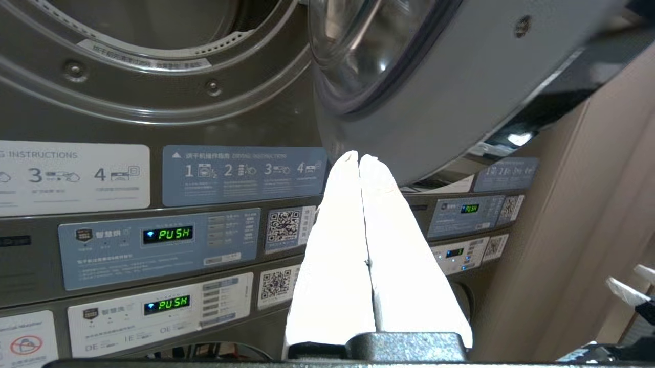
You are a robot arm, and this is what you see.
- Distance of the beige wall seen at (588, 230) from the lens? Give it in millimetres.
- 1217 mm from the camera.
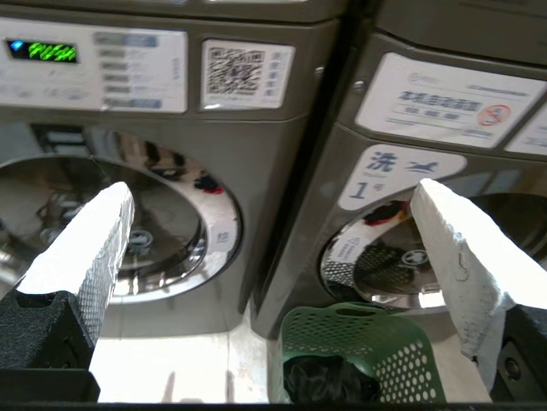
- Distance of the spot at pixel (194, 205) from the lens? Give it in millimetres.
- 626 mm from the camera.
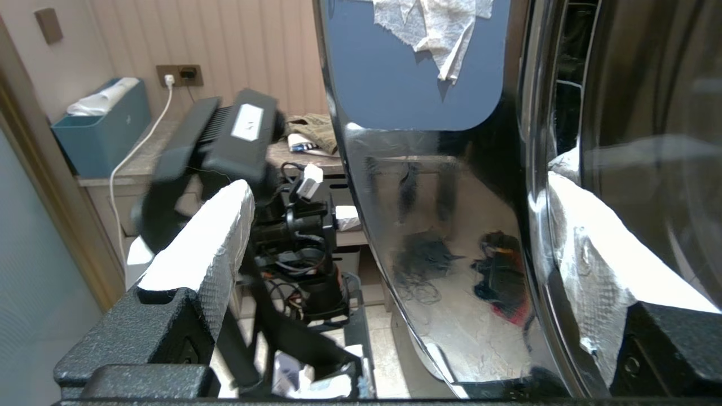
- Distance of the spot at pixel (303, 292) from the lens? Give it in millimetres.
- 686 mm from the camera.
